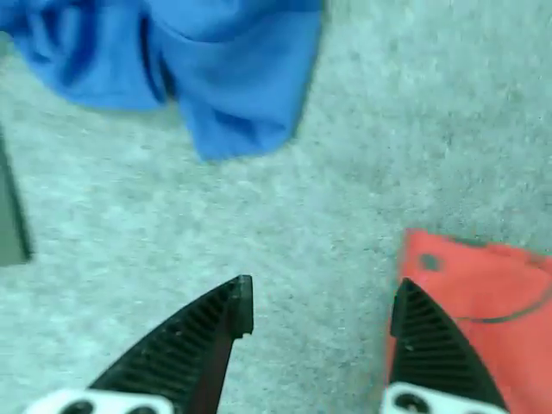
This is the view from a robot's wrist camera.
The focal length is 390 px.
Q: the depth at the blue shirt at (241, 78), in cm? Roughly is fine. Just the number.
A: 16
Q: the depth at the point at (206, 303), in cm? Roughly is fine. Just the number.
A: 11
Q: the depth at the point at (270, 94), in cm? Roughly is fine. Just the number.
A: 17
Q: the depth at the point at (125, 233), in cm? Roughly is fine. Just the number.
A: 21
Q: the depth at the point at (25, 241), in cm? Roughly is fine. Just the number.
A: 21
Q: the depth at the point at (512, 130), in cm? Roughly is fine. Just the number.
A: 19
